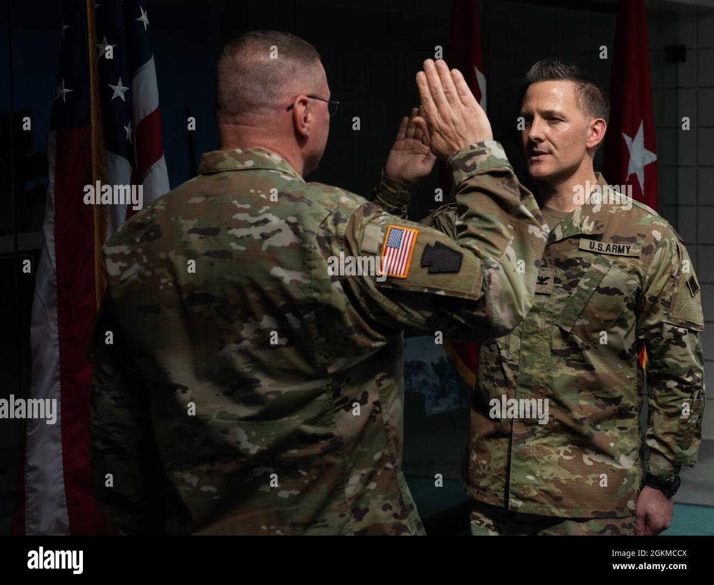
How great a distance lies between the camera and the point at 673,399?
229 centimetres

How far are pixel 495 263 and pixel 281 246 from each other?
34 cm

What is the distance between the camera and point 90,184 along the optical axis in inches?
103

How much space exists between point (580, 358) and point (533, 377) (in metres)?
0.12

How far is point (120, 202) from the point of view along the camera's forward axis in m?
2.66

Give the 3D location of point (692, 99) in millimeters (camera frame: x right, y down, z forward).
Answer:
(2161, -1242, 5859)

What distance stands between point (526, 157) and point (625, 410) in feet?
2.28

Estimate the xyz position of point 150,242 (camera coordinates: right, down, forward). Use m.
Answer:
(-0.34, -0.08, 1.51)

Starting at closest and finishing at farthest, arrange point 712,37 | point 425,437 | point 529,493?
point 529,493 → point 425,437 → point 712,37

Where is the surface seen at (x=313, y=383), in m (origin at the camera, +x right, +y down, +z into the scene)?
(-0.07, 0.15, 1.48)

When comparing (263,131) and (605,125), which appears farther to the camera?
(605,125)

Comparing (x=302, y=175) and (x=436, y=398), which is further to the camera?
(x=436, y=398)

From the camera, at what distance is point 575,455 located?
2254mm

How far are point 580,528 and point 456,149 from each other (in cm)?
112

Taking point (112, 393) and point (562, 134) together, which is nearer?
point (112, 393)

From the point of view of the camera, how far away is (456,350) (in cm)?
366

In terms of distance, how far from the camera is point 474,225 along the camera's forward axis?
57.2 inches

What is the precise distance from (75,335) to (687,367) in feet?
5.47

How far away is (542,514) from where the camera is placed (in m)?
2.22

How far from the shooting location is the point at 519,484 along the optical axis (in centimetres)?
223

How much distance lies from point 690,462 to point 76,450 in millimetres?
1675

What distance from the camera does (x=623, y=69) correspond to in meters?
4.38

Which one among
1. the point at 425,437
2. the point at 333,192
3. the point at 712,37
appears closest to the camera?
the point at 333,192
